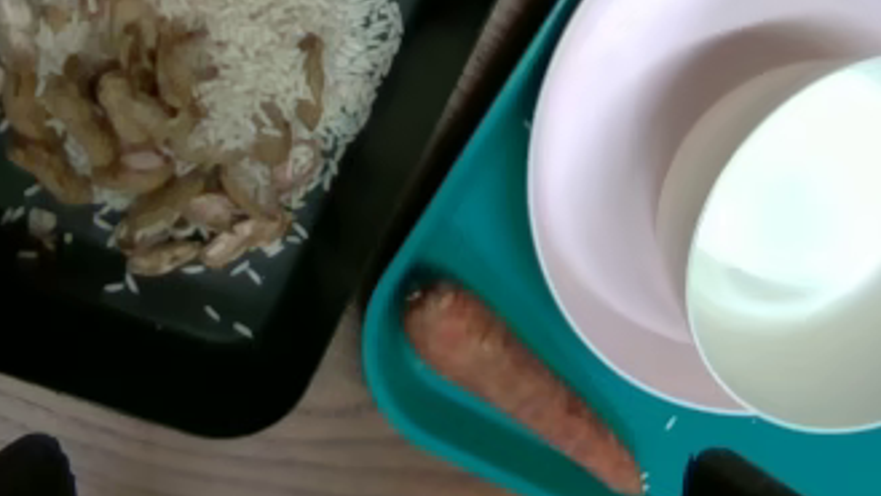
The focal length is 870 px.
Query: Does going left move the gripper toward the small bowl seen at (879,221)? Return a boolean.
Result: false
Query: If the gripper were moved 10 centimeters forward, would its fingertips pass beyond the small bowl seen at (879,221)? Return a boolean.
Result: false
